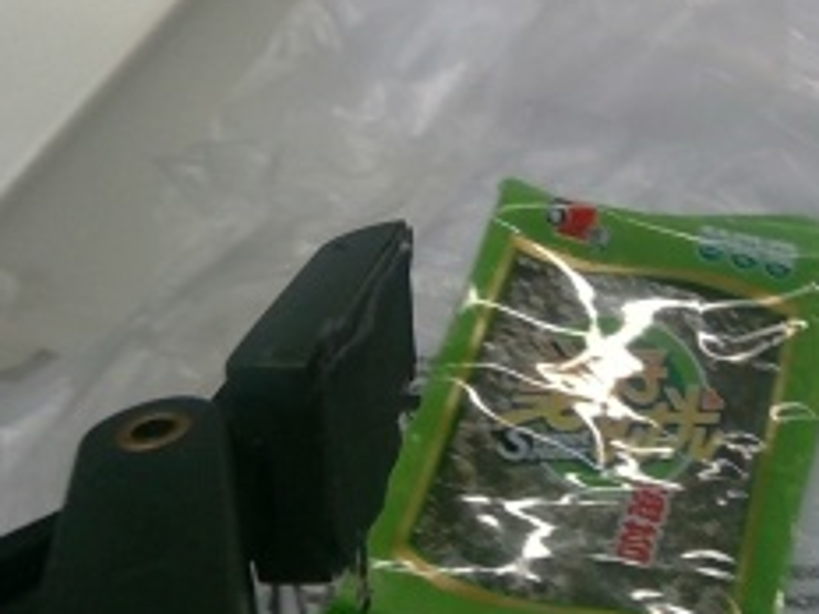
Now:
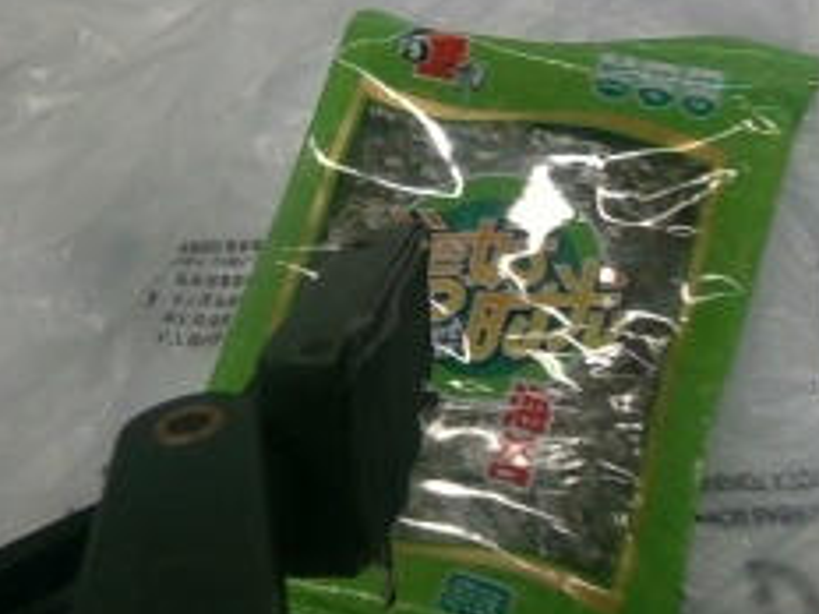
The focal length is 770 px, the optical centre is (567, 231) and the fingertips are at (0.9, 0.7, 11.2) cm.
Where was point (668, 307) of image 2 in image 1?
[756, 427]
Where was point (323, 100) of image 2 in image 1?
[482, 250]
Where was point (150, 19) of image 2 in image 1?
[372, 185]
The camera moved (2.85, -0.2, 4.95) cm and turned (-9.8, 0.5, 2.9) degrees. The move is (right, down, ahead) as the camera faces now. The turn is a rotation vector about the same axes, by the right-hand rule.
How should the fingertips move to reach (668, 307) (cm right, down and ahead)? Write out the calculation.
In image 1: (756, 427)
Lens distortion: small
Corrected for the turn = (756, 427) rotated by (9.8, -0.5, -2.9) degrees = (750, 282)
Parallax in x = 750 − 668 = 82 px
Pixels from centre = 750 − 567 = 183 px
Depth = (focal length × move right − pixels from centre × move ahead) / parallax = (770 × 2.85 − 183 × 4.95) / 82 = (2194.5 − 905.85) / 82 = 1288.65 / 82 = 15.7 cm
Right of the camera = (x − centre x) × depth / focal length = (668 − 567) × 15.7 / 770 = 2.1 cm
Down from the camera = (y − centre y) × depth / focal length = (307 − 231) × 15.7 / 770 = 1.5 cm
Offset = (right, down, depth) − fingertips = (2.1, 1.5, 15.7) − (0.9, 0.7, 11.2) = (1.2, 0.8, 4.5) cm
Would the fingertips close on that exact spot? no
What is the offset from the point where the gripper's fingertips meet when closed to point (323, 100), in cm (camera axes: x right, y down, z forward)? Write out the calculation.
In image 1: (482, 250)
Lens distortion: small
Corrected for the turn = (482, 250) rotated by (9.8, -0.5, -2.9) degrees = (472, 122)
Parallax in x = 472 − 323 = 149 px
Pixels from centre = 472 − 567 = -95 px
Depth = (focal length × move right − pixels from centre × move ahead) / parallax = (770 × 2.85 − (-95) × 4.95) / 149 = (2194.5 − (-470.25)) / 149 = 2664.75 / 149 = 17.9 cm
Right of the camera = (x − centre x) × depth / focal length = (323 − 567) × 17.9 / 770 = -5.7 cm
Down from the camera = (y − centre y) × depth / focal length = (100 − 231) × 17.9 / 770 = -3.0 cm
Offset = (right, down, depth) − fingertips = (-5.7, -3.0, 17.9) − (0.9, 0.7, 11.2) = (-6.6, -3.7, 6.7) cm
Would the fingertips close on that exact spot? no
